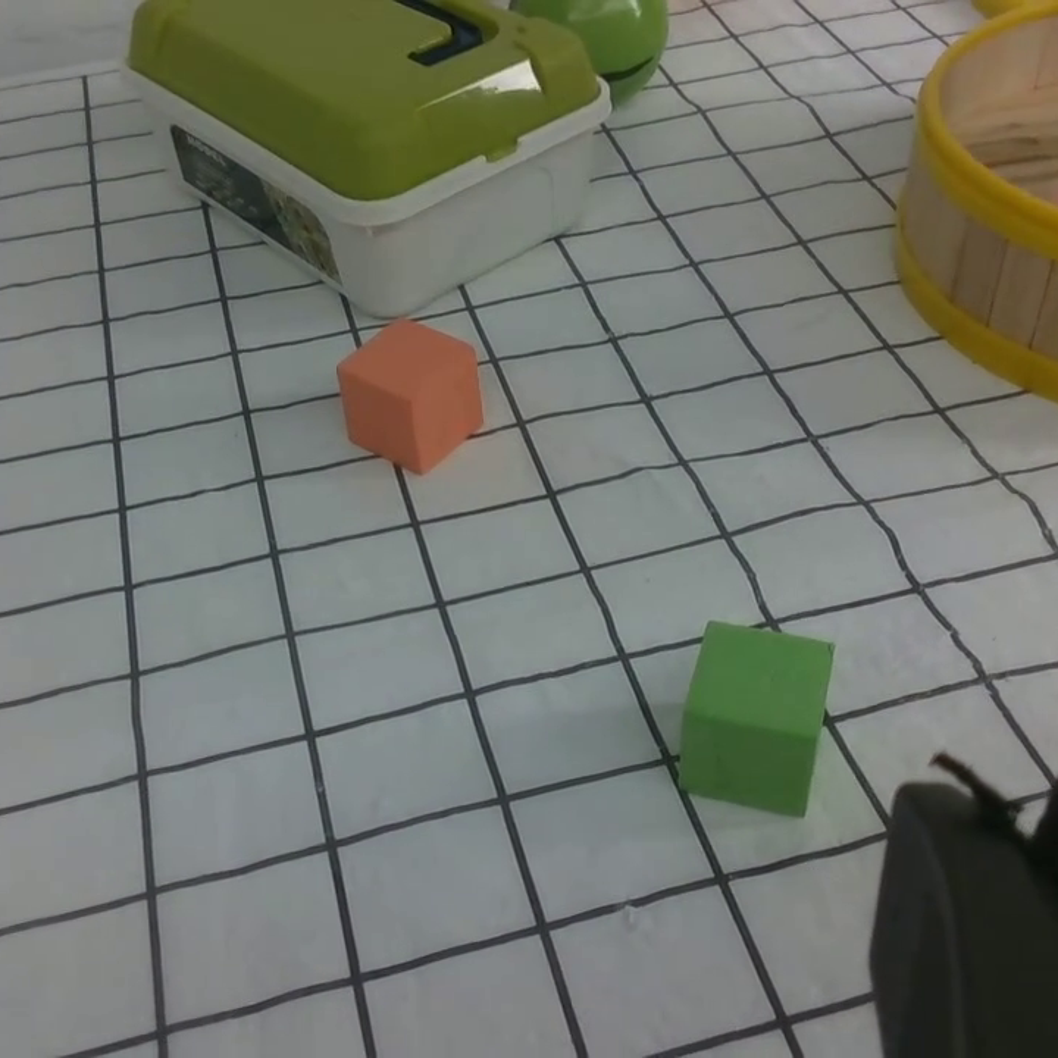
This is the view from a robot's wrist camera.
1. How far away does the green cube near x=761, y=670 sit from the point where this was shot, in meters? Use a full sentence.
The green cube near x=761, y=670 appears at a camera distance of 0.348 meters.
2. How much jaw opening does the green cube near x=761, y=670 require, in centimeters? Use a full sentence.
The true width of the green cube near x=761, y=670 is 3.4 centimeters.
